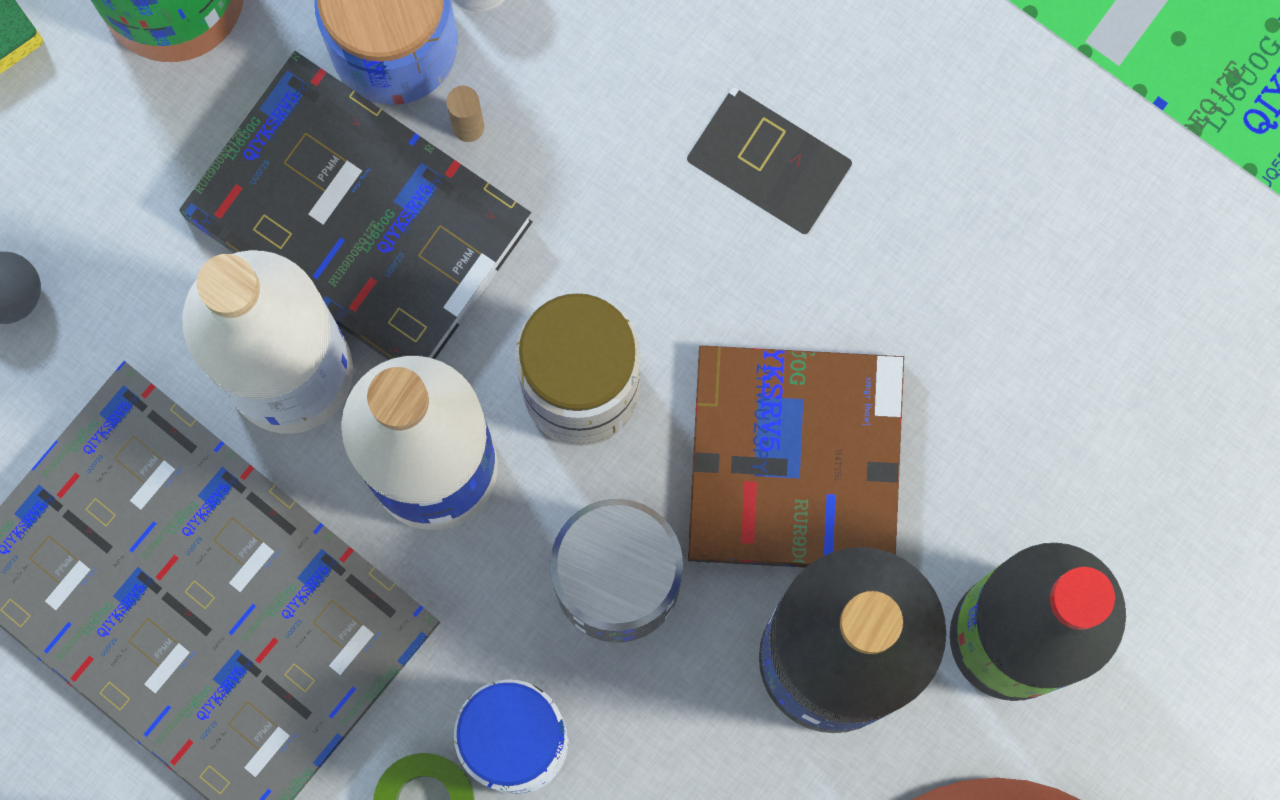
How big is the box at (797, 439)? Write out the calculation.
Actual size ~ 12.7 cm
Endpoints: (791, 566), (802, 351)
Apparent size = sqrt((802 - 791)**2 + (566 - 351)**2) = 215 px
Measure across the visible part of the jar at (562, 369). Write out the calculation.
Actual size ~ 6.7 cm
Endpoints: (517, 369), (639, 369)
Apparent size = 639 - 517 = 122 px
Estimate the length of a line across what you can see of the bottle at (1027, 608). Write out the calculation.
Actual size ~ 7.3 cm
Endpoints: (999, 566), (1076, 682)
Apparent size = sqrt((1076 - 999)**2 + (682 - 566)**2) = 139 px
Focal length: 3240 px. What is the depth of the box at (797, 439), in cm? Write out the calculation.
Distance from the camera = focal length * actual size / apparent size = 3240 * 12.7 / 215 = 191.4 cm
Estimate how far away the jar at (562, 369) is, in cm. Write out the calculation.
Distance from the camera = focal length * actual size / apparent size = 3240 * 6.7 / 122 = 177.9 cm
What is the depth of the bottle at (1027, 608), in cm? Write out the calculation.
Distance from the camera = focal length * actual size / apparent size = 3240 * 7.3 / 139 = 170.2 cm
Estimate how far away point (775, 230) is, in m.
1.940
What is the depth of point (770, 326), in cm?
193.2
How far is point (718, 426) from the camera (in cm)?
190.3
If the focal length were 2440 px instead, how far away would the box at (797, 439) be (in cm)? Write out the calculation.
Distance from the camera = focal length * actual size / apparent size = 2440 * 12.7 / 215 = 144.1 cm
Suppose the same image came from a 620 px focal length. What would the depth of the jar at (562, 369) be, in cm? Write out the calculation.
Distance from the camera = focal length * actual size / apparent size = 620 * 6.7 / 122 = 34.0 cm
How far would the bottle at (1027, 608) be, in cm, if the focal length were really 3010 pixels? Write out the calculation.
Distance from the camera = focal length * actual size / apparent size = 3010 * 7.3 / 139 = 158.1 cm
